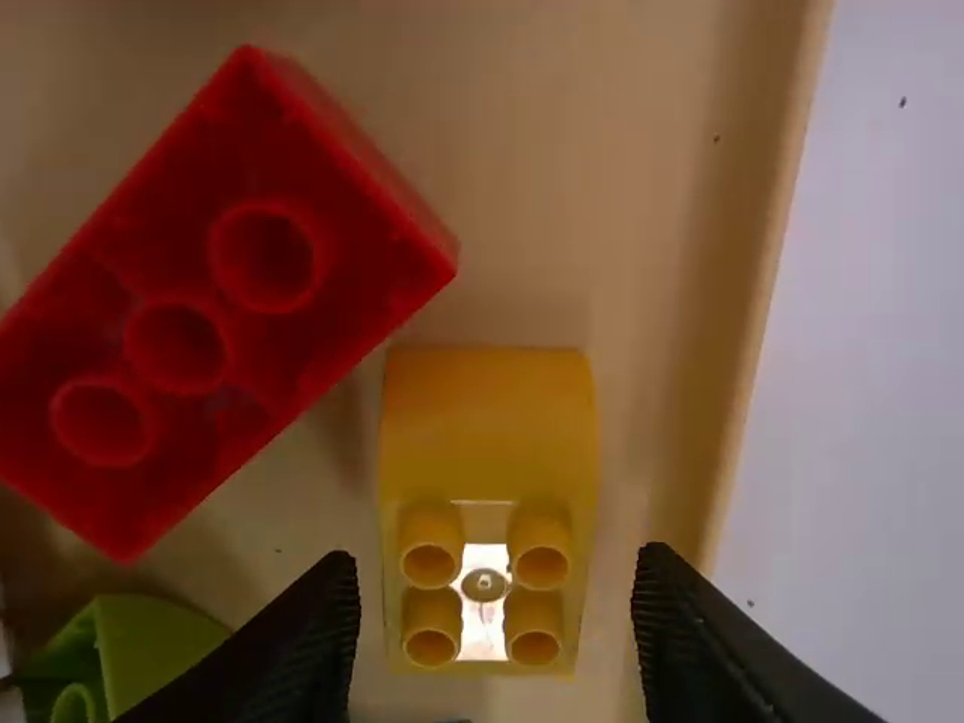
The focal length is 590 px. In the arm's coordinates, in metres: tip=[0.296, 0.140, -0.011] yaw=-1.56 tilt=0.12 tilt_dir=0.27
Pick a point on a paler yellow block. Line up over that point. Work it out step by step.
Paler yellow block: pixel (487, 443)
Spot straight below the gripper: (497, 580)
Offset right in the picture ~ -0.001 m
Offset up in the picture ~ 0.027 m
Picture right, in the arm's axes = (cos(yaw), sin(yaw)) = (cos(-1.56), sin(-1.56)) = (0.011, -1.000)
Picture up, in the arm's axes = (-sin(yaw), cos(yaw)) = (1.000, 0.011)
Move = offset right * picture right + offset up * picture up = -0.001 * (0.011, -1.000) + 0.027 * (1.000, 0.011) = (0.027, 0.001) m
New position = tip + move = (0.296, 0.140) + (0.027, 0.001) = (0.323, 0.141) m
Distance to move = sqrt(0.027**2 + 0.001**2) = 0.027 m
Lined up to begin with (within 0.02 m)? 0.027 >= 0.02, so no
